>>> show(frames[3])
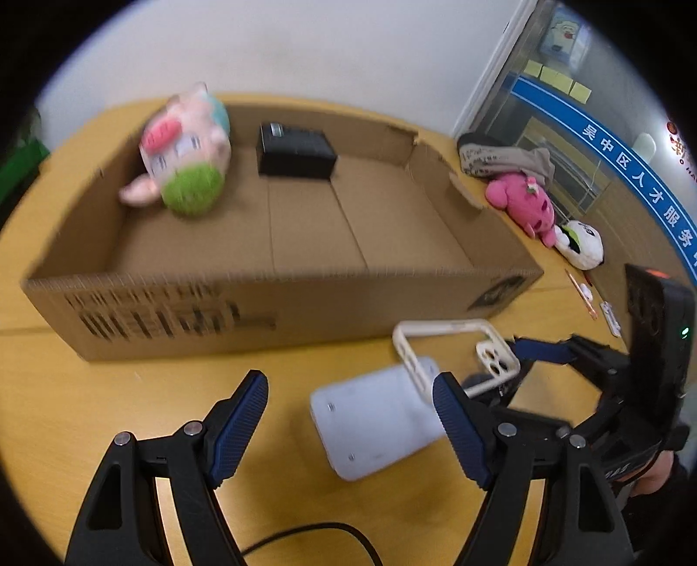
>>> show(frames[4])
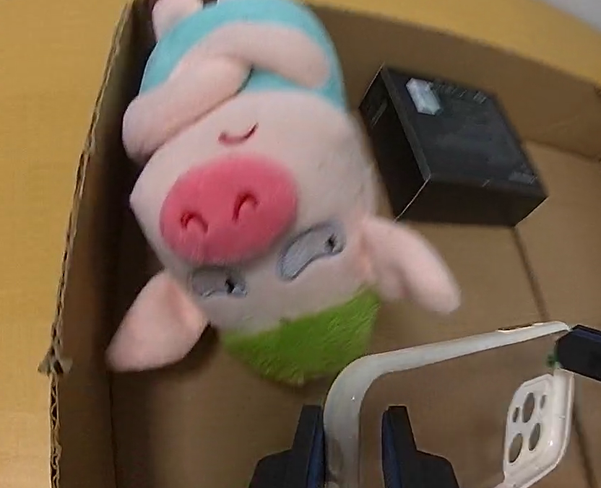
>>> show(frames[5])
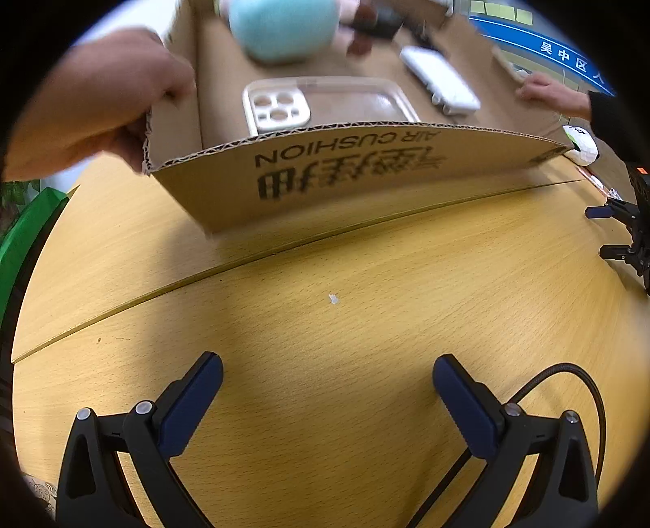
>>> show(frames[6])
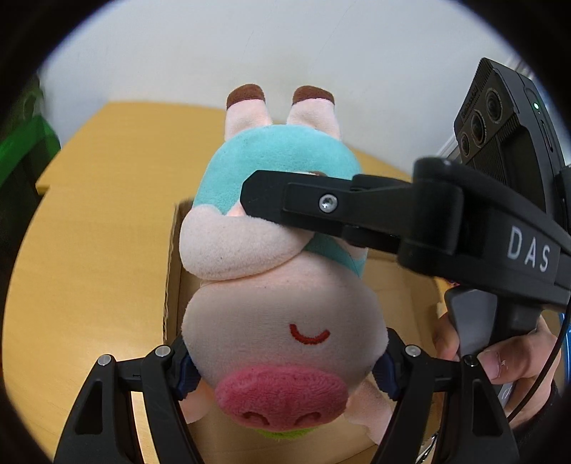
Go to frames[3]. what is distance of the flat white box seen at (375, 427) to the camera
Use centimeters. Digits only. 15.9
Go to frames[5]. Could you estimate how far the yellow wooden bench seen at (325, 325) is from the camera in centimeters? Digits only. 12.1
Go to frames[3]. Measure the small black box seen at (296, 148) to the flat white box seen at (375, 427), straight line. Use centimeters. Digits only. 31.6
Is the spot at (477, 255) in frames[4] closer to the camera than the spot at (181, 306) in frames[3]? No.
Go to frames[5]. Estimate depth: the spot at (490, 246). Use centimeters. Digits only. 15.2
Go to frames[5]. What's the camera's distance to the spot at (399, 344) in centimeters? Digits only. 11.6
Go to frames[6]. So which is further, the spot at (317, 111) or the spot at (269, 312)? spot at (317, 111)
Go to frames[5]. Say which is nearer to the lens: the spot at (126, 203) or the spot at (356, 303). spot at (356, 303)
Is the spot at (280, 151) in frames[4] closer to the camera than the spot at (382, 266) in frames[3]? Yes.
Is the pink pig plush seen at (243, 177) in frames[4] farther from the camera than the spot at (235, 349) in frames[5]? Yes.
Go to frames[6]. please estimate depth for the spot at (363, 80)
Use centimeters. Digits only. 52.4
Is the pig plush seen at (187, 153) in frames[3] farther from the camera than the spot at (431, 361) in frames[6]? Yes.
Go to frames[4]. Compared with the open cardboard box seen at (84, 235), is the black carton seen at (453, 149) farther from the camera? Yes.
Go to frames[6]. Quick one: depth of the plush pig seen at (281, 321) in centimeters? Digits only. 6.6
